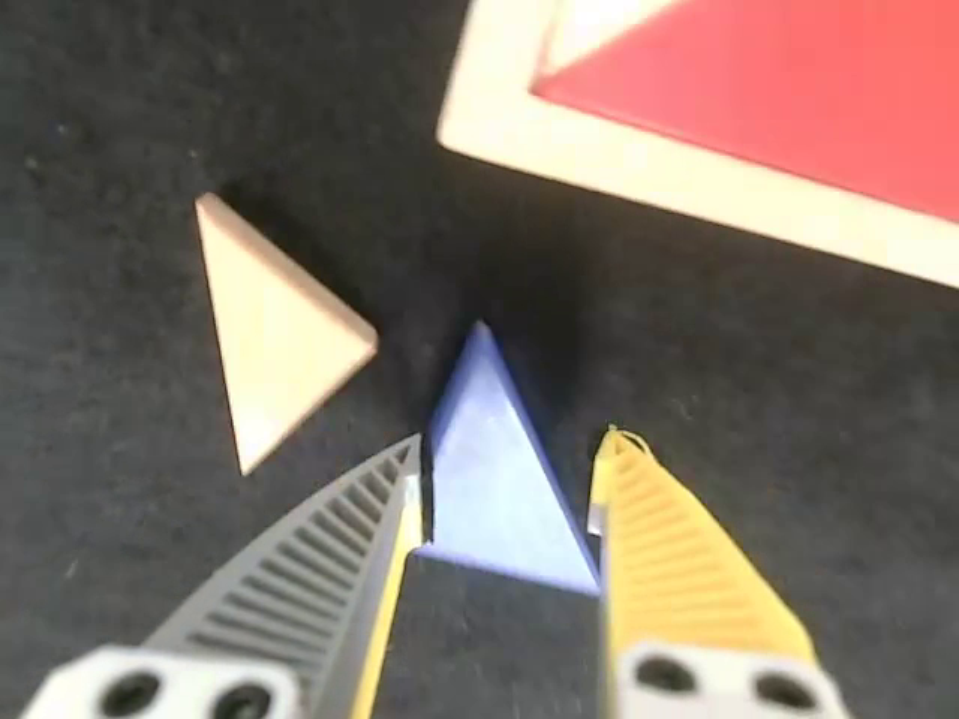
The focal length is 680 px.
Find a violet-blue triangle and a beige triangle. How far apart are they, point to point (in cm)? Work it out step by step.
Violet-blue triangle: pixel (493, 480), depth ≈ 12.9 cm
Beige triangle: pixel (277, 334), depth ≈ 11.0 cm
Difference in the image plane ≈ 4.5 cm
Depth difference = 12.9 - 11.0 = 1.9 cm
Total distance = √(difference in the image plane² + depth difference²) = √(4.5² + 1.9²) = 4.9 cm
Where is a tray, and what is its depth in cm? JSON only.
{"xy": [660, 158], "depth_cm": 10.0}
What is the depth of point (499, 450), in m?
0.126
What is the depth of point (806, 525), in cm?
14.2
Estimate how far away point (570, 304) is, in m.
0.117
